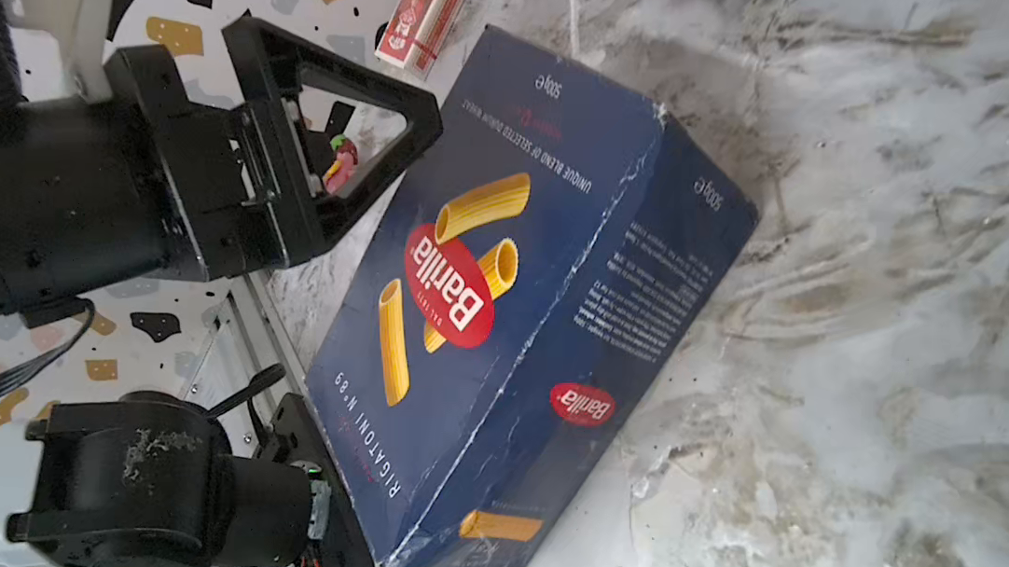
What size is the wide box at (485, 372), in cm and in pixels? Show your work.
True span ≈ 19.1 cm
Edges: (381, 565), (637, 95)
Apparent span = √((637 - 381)² + (565 - 95)²) = 535 px
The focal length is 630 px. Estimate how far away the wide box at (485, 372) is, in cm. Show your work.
Depth = focal length · true span / apparent span = 630 · 19.1 / 535 = 22.5 cm
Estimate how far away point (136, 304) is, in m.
0.595
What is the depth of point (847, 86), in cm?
24.5
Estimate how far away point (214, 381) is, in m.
0.595
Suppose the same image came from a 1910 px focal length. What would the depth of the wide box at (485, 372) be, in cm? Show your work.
Depth = focal length · true span / apparent span = 1910 · 19.1 / 535 = 68.2 cm
